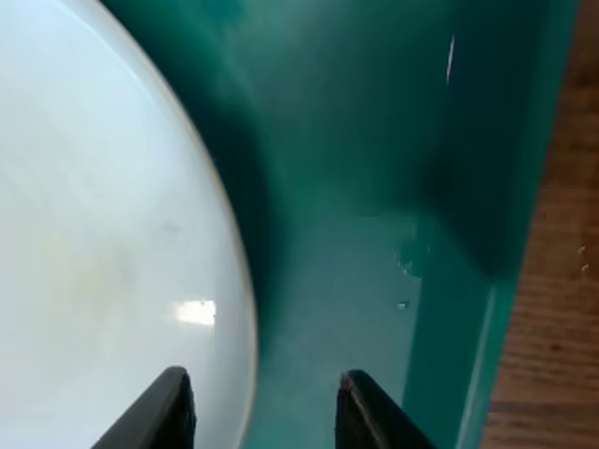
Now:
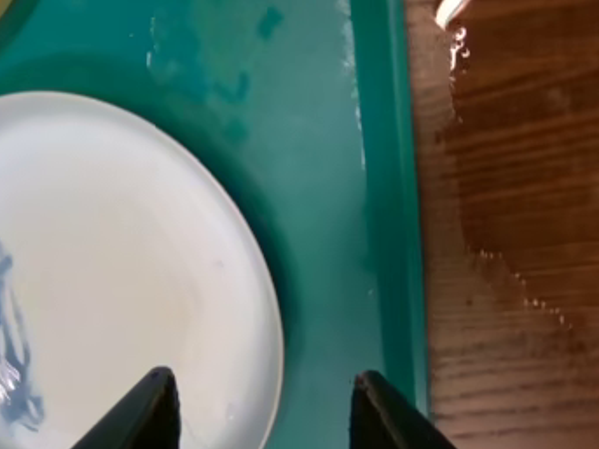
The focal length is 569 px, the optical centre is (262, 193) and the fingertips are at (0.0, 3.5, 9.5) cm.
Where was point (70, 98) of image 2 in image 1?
out of view
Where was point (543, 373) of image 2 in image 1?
out of view
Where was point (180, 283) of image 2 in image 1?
[105, 246]
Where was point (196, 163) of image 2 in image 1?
[144, 61]
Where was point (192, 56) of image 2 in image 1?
out of view
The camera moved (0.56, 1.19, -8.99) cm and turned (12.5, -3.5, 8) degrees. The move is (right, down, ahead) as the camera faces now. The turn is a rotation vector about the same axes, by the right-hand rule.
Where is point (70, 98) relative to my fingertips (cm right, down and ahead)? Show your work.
Match in image 1: out of view, so can't triangulate
Depth ≈ 22.1 cm
Right of the camera = (x − centre x) × depth ÷ focal length = (70 − 262) × 22.1 ÷ 569 = -7.5 cm
Down from the camera = (y − centre y) × depth ÷ focal length = (98 − 193) × 22.1 ÷ 569 = -3.7 cm
From the fingertips = (right, down, depth) − fingertips = (-7.5, -3.7, 22.1) − (0.0, 3.5, 9.5) = (-7.5, -7.2, 12.6) cm
If I closed now, would that point be between the fingertips? no
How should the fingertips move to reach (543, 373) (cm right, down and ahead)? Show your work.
Match in image 1: out of view, so can't triangulate
Depth ≈ 20.0 cm
Right of the camera = (x − centre x) × depth ÷ focal length = (543 − 262) × 20.0 ÷ 569 = 9.9 cm
Down from the camera = (y − centre y) × depth ÷ focal length = (373 − 193) × 20.0 ÷ 569 = 6.3 cm
From the fingertips = (right, down, depth) − fingertips = (9.9, 6.3, 20.0) − (0.0, 3.5, 9.5) = (9.9, 2.8, 10.5) cm
If I closed now, would that point be between the fingertips? no
